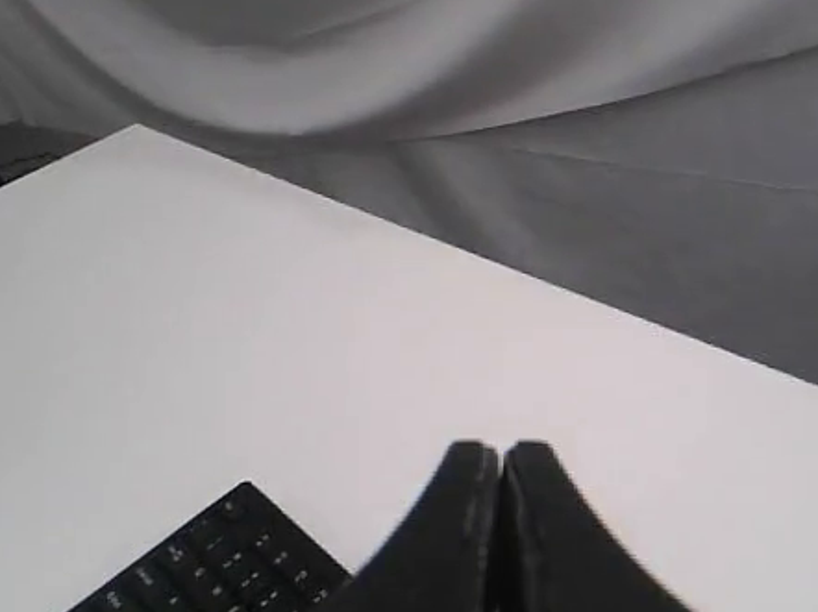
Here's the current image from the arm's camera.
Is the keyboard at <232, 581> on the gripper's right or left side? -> left
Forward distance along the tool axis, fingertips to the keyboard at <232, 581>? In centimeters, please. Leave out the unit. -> 32.3
